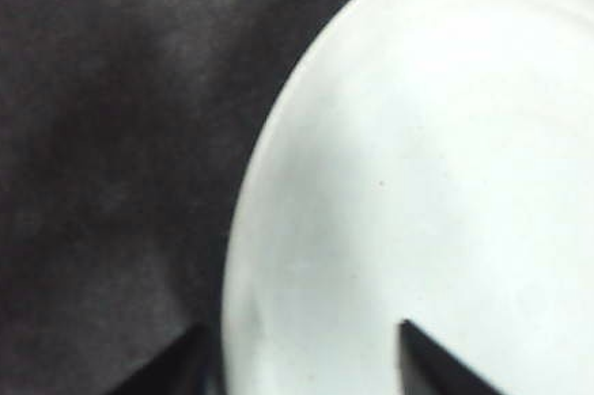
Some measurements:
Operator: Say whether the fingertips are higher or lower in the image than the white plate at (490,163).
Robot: The fingertips are lower in the image.
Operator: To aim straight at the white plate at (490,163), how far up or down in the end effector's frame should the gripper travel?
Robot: Nudge it 12 mm up.
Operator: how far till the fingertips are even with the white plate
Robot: 80 mm.
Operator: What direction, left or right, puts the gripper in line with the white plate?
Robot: That's right.
